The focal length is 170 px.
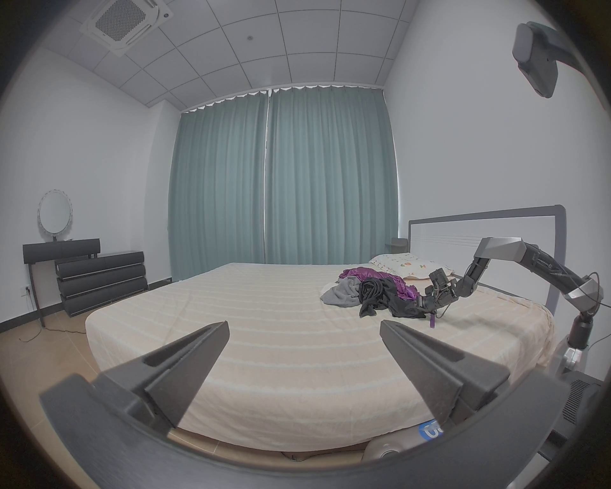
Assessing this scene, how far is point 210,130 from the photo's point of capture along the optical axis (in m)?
1.977

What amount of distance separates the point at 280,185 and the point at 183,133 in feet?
6.635

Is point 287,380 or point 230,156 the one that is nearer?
point 287,380

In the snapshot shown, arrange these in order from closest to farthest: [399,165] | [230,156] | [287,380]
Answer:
[287,380] < [399,165] < [230,156]

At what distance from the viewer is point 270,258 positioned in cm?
205.4

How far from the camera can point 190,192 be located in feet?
6.754

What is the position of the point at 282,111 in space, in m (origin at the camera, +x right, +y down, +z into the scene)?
(-0.309, -1.849, 1.894)

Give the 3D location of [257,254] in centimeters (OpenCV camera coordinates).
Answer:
(-60.6, 12.7, 206.0)

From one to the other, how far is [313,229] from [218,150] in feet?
5.789

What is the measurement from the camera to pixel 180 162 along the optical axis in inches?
80.03

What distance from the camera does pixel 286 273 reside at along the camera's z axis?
1.330 metres

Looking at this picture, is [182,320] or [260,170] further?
[260,170]

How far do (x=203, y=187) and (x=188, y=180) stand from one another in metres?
0.326

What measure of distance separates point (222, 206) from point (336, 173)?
5.098ft

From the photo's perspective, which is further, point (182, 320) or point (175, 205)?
point (175, 205)

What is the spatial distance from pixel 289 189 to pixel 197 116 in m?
2.105

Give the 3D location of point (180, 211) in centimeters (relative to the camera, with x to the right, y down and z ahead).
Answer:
(-185.9, -49.4, 208.9)

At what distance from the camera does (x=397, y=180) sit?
6.115 feet

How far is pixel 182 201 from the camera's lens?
2075 mm

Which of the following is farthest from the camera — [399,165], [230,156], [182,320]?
[230,156]

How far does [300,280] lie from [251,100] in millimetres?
2652

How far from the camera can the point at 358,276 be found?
813 millimetres

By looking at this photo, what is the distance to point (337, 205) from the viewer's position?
76.87 inches
